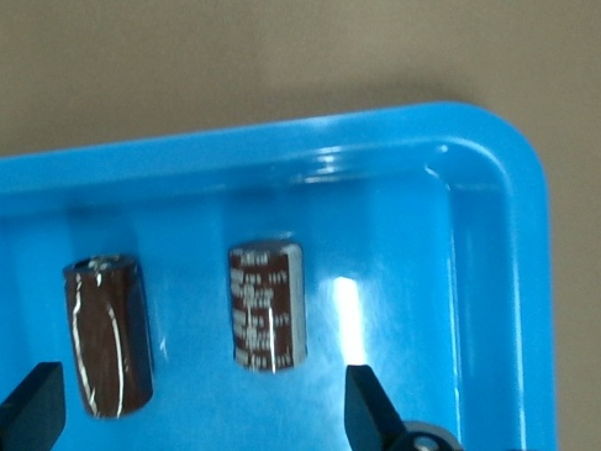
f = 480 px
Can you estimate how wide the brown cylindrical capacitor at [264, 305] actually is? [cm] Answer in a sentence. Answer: The width across the brown cylindrical capacitor at [264, 305] works out to 2.8 cm.
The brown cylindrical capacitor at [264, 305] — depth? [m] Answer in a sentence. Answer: Relative to the camera, the brown cylindrical capacitor at [264, 305] sits at a depth of 0.181 m.
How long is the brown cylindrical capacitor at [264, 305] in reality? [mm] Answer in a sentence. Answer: The actual length of the brown cylindrical capacitor at [264, 305] is close to 51 mm.
